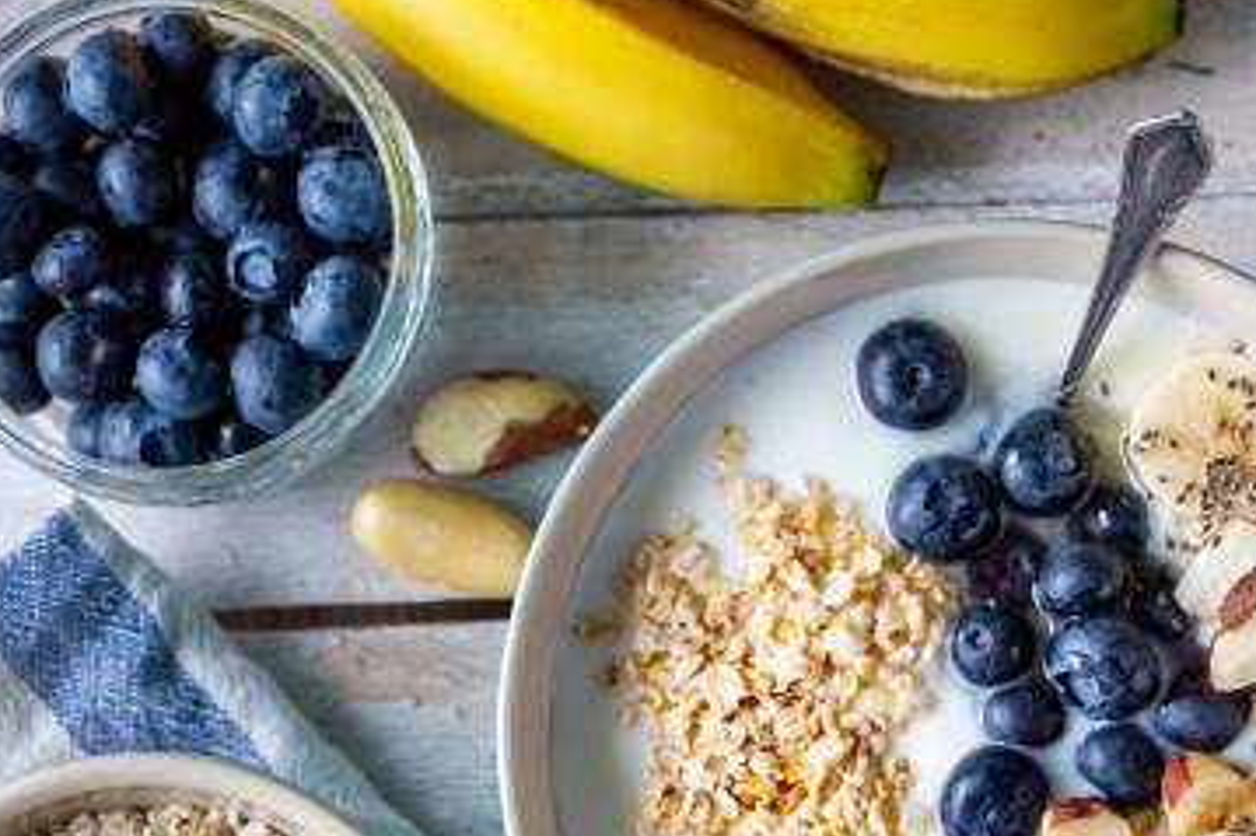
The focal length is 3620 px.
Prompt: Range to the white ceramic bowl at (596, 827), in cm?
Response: 64 centimetres

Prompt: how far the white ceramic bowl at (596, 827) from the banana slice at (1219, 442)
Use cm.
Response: 13 centimetres

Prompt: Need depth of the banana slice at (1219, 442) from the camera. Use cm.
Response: 63 centimetres

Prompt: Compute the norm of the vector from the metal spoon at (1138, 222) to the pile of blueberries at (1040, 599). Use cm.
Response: 7 centimetres

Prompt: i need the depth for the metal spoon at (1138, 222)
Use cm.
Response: 61 centimetres

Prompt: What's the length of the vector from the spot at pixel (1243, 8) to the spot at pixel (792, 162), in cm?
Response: 9 centimetres

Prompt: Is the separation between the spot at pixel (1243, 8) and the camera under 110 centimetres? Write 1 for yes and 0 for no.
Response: 1

